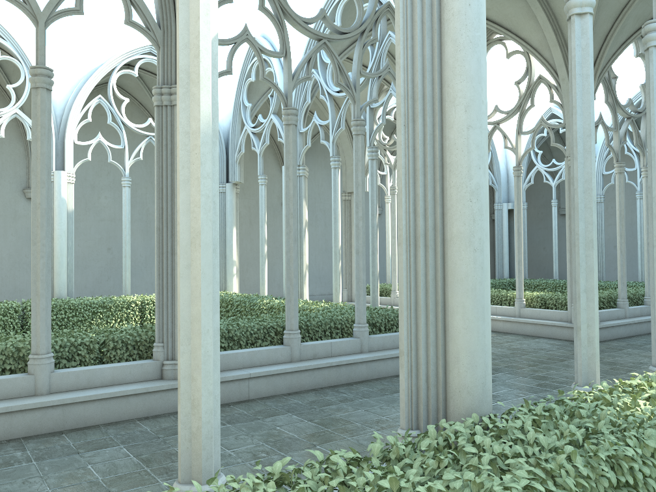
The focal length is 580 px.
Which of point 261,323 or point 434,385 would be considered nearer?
point 434,385

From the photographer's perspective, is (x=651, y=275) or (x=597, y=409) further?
(x=651, y=275)

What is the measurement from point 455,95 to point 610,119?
21374 mm

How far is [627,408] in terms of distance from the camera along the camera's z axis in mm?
3810

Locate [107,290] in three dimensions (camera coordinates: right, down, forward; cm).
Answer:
(-730, 147, 1911)

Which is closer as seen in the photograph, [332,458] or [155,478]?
[332,458]

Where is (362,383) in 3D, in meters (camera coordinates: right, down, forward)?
(0.50, 2.03, 8.51)

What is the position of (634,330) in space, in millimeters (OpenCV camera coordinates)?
(7072, 1957, 13279)

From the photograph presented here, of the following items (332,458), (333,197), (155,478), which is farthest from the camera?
(333,197)

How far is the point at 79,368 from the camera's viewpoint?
684 cm

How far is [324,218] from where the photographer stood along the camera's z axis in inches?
952

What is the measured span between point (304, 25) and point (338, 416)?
18.6 ft

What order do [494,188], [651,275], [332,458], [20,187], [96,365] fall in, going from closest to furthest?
[332,458], [651,275], [96,365], [20,187], [494,188]

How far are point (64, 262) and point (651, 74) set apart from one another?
1316cm

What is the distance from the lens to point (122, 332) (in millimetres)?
7611

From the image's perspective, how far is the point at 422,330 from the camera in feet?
11.5

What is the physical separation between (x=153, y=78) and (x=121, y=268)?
634cm

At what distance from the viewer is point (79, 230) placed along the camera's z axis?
18.7 m

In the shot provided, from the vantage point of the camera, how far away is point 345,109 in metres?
12.2

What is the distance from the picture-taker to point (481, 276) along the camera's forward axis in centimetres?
346

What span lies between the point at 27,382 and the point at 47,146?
267 cm

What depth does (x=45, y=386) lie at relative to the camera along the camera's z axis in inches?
255

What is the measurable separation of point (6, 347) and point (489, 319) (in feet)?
18.9
